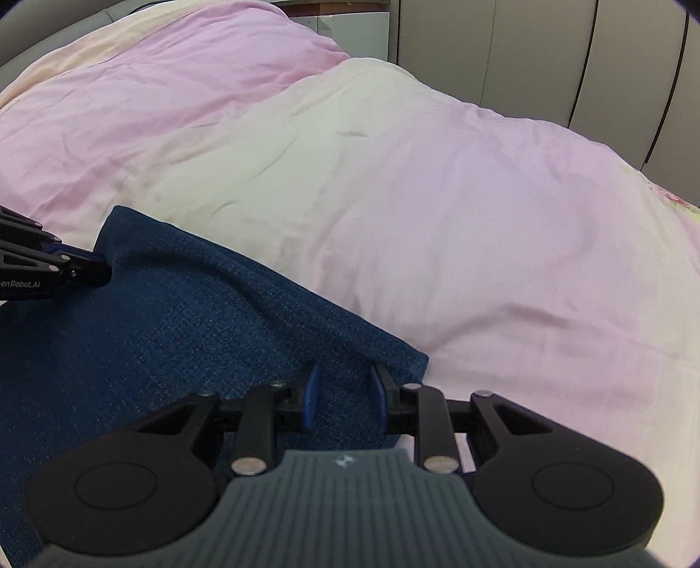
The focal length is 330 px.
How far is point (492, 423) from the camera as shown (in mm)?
71

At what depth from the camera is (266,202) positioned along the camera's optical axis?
0.763 ft

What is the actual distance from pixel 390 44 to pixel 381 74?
1.197 metres

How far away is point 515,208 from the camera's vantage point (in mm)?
228

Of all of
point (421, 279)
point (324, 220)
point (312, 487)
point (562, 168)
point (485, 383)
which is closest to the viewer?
point (312, 487)

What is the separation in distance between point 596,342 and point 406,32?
62.52 inches

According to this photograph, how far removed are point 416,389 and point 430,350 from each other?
71 mm

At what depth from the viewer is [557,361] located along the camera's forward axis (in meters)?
0.154

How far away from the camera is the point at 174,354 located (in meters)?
0.132

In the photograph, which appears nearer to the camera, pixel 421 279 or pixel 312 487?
pixel 312 487

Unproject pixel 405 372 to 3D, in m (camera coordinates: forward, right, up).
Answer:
(0.133, 0.024, -0.032)

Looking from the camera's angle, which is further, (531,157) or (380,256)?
(531,157)

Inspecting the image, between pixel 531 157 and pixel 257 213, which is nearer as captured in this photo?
pixel 257 213

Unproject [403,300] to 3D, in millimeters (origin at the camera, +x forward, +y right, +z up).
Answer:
(181, 31, -3)

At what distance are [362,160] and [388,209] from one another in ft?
0.223

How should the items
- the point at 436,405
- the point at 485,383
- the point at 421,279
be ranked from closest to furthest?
the point at 436,405, the point at 485,383, the point at 421,279

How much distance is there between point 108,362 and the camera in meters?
0.128

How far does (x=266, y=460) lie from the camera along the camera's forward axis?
2.33 inches

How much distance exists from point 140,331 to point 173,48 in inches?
20.15

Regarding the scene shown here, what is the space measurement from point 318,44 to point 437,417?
585mm

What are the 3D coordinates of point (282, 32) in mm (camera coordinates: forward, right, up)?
(420, -113, 456)

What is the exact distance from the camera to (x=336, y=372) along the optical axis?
0.447ft

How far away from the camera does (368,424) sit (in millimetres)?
132
